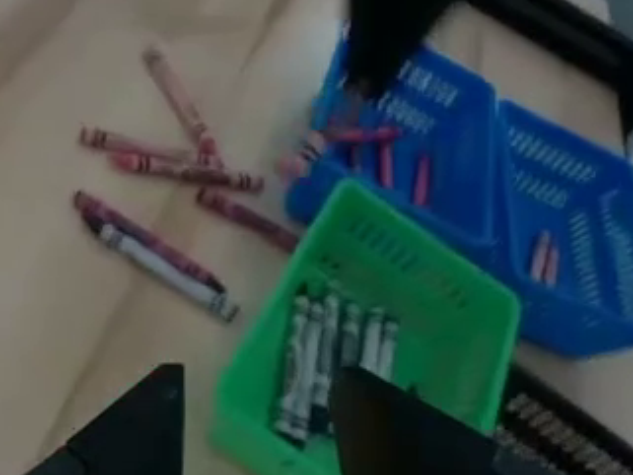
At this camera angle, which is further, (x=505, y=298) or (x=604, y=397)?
(x=604, y=397)

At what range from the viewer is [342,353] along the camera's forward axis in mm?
333

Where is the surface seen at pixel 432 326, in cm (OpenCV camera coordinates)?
(6.2, 4.9, 36.5)

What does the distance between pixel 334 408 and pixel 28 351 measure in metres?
0.20

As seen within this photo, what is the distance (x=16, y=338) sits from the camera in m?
0.26

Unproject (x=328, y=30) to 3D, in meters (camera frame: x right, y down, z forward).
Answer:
(0.007, -0.159, 0.515)

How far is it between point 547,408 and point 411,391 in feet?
0.21

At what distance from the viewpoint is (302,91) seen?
1.498 feet

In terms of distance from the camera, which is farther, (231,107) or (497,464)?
(231,107)

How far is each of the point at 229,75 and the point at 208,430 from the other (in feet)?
0.80

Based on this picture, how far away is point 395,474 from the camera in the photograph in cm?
8.0

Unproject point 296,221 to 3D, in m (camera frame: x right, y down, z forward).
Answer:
(-0.013, -0.009, 0.384)

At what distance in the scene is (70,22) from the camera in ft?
1.27

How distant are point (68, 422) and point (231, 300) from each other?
0.11 m

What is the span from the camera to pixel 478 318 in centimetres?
35.1

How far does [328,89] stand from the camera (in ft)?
1.22

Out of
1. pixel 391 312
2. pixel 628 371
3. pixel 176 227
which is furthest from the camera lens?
pixel 628 371

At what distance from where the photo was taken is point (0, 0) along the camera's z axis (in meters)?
0.37

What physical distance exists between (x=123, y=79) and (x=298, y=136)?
11.8 centimetres

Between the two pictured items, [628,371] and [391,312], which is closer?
[391,312]

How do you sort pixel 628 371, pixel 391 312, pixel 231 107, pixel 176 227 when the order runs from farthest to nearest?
pixel 628 371
pixel 231 107
pixel 391 312
pixel 176 227

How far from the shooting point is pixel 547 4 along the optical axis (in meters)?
0.68

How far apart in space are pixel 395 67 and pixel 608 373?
11.45 inches
